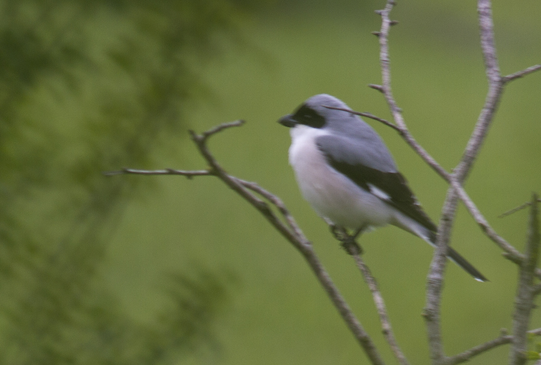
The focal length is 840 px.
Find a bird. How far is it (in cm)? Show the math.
Position in the image: (354, 173)
Edges: (291, 113), (487, 279)
Size in pixels = sqrt((487 - 291)**2 + (279 - 113)**2) = 257 px
True size ~ 20.2 cm
Distance from the camera = focal length * true size / size in pixels = 840 * 20.2 / 257 = 66.0 cm
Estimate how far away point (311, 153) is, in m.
0.661
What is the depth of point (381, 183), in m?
0.655
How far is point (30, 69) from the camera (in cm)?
87.3
